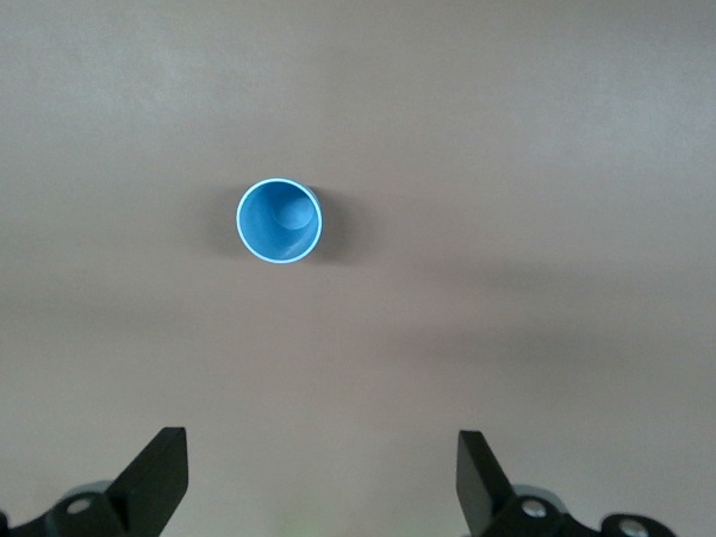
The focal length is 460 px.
<question>The cup at 280,220: more than 26 cm from the lens or not? (Y/N)</question>
<answer>Y</answer>
<question>Estimate the distance that separates the surface at 601,389 and the cup at 280,220. [centimetres]</question>
<answer>Approx. 45.5 cm</answer>
<question>Let me check the distance from the surface at 518,222 to the surface at 176,16. [centimetres]</question>
<answer>Approx. 43.1 cm</answer>
